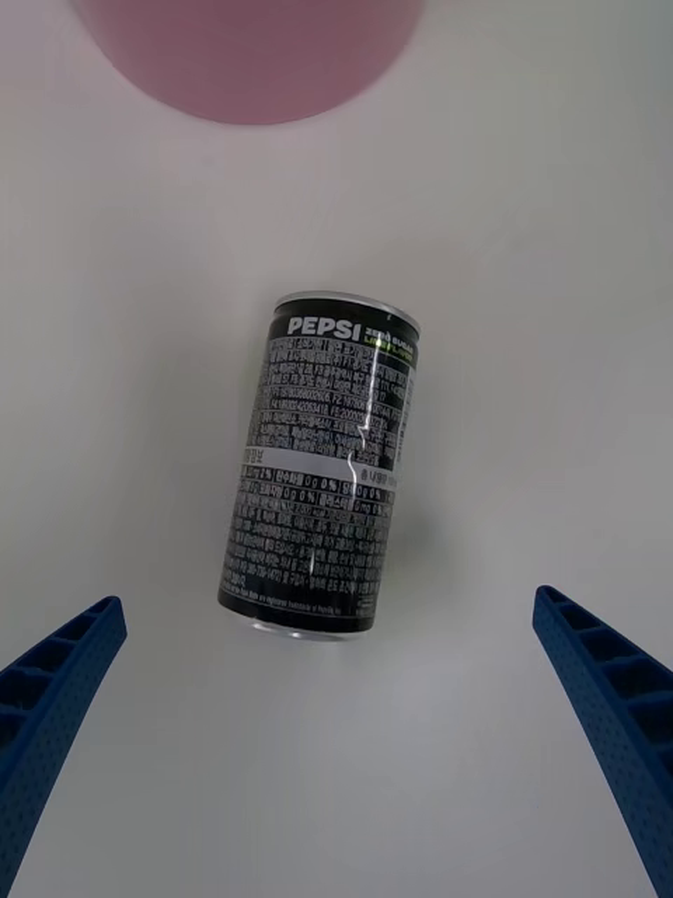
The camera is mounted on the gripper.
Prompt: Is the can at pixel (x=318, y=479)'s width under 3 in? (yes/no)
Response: yes

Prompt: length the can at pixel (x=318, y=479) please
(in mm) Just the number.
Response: 104

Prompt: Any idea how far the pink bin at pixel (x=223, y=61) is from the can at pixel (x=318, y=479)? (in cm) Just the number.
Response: 15.3

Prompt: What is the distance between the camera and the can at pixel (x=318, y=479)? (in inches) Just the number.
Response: 6.5

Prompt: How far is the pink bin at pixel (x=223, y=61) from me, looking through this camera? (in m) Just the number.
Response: 0.193

